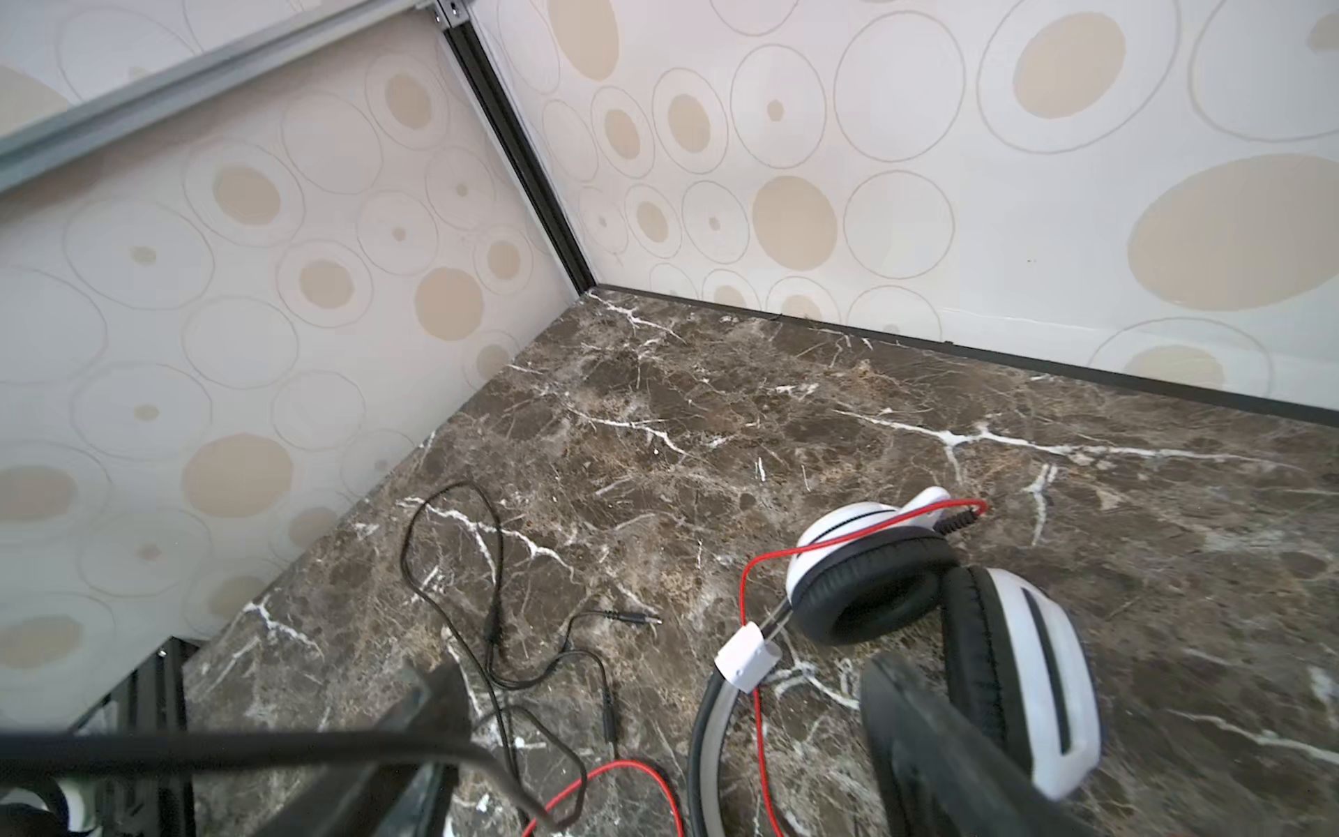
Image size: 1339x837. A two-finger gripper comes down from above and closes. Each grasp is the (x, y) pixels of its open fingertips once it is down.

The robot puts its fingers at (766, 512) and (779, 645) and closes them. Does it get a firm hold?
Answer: No

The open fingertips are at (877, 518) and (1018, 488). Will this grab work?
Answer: No

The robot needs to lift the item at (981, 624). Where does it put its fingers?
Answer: [[917, 629], [1112, 672]]

